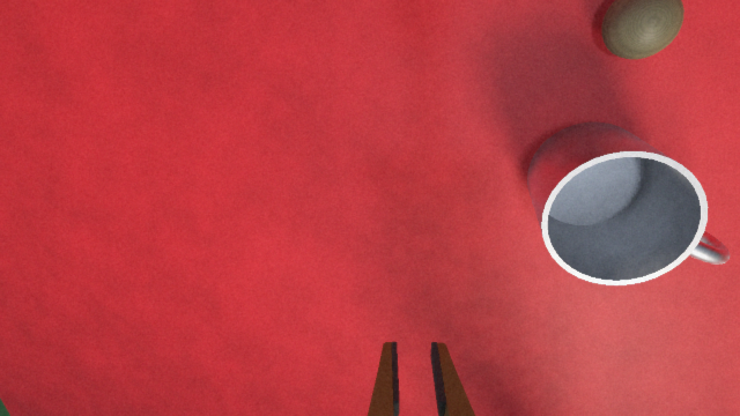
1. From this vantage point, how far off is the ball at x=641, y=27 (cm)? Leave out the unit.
22.0
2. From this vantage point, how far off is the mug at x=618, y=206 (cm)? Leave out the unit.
29.1
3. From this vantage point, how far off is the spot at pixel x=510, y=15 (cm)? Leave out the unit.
26.7
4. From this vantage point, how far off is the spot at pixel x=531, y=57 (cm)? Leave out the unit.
27.3
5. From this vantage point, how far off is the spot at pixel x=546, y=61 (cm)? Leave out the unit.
27.2
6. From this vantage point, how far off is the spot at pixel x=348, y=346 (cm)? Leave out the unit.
41.0
